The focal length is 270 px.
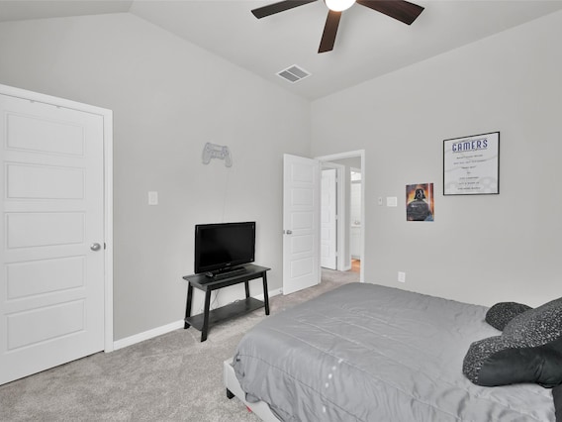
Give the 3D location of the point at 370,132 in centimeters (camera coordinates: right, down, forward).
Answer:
(127, -112, 391)

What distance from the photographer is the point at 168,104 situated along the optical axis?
113 inches

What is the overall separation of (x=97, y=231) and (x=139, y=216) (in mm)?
371

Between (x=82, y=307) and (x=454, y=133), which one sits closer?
(x=82, y=307)

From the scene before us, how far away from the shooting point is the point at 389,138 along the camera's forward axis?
372cm

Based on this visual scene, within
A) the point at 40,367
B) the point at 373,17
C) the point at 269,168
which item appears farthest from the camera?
the point at 269,168

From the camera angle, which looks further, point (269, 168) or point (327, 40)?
point (269, 168)

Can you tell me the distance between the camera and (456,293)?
10.5ft

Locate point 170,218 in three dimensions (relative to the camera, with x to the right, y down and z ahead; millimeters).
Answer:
(-1173, 78, 2882)

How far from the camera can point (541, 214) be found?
2681 millimetres

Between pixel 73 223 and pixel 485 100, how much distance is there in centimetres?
420

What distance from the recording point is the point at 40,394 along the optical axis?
1.87m

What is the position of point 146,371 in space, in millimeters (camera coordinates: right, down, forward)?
(-1064, 1272, 2149)

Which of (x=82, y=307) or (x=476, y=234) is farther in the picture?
(x=476, y=234)

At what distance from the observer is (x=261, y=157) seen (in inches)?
151

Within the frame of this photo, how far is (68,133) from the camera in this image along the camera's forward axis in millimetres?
2227

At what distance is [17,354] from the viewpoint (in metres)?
2.02

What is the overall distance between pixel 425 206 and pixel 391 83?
5.60 ft

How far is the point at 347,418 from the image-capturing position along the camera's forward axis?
116cm

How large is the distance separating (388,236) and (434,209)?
2.22ft

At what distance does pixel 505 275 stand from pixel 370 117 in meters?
2.50

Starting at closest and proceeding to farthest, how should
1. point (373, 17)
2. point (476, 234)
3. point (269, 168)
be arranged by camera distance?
1. point (373, 17)
2. point (476, 234)
3. point (269, 168)

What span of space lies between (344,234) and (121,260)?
4102 millimetres
